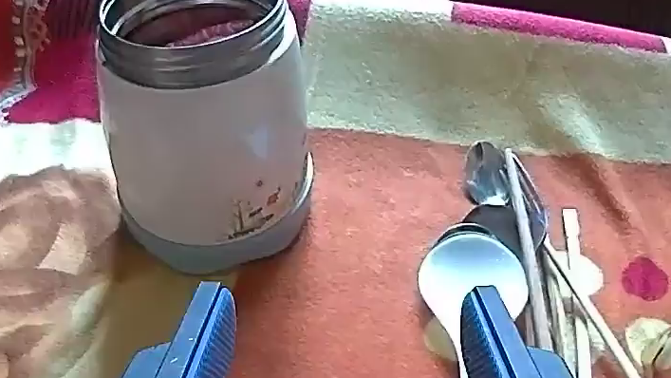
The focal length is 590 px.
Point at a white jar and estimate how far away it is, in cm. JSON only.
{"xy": [201, 73], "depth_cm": 21.7}
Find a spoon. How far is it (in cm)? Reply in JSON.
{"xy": [471, 258], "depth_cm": 28.8}
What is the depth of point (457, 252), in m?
0.29
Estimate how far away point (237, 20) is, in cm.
26.4
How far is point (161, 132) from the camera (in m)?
0.23
